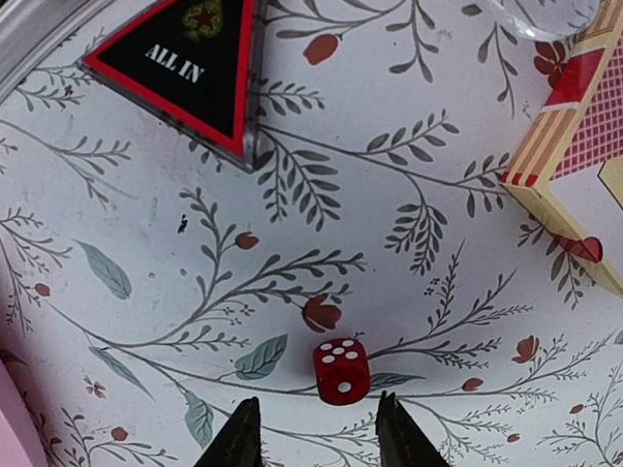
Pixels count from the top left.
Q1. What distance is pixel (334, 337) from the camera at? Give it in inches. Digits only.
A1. 4.3

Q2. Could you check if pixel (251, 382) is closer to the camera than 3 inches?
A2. no

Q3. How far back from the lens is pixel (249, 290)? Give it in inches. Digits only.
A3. 4.2

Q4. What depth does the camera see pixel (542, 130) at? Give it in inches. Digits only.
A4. 3.4

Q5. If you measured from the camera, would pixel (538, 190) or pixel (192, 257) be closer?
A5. pixel (538, 190)

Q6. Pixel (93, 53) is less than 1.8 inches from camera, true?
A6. no

